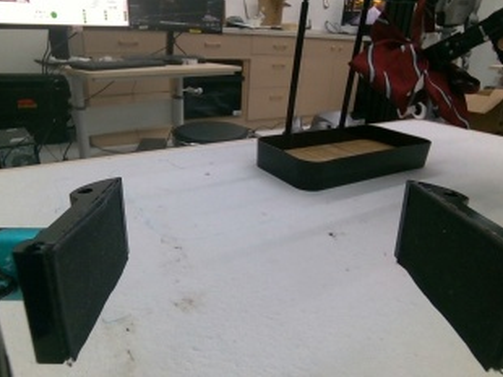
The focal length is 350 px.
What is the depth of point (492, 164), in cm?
44.0
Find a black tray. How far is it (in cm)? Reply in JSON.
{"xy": [393, 151], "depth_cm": 37.8}
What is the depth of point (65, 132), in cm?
252.4
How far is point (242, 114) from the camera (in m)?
2.960
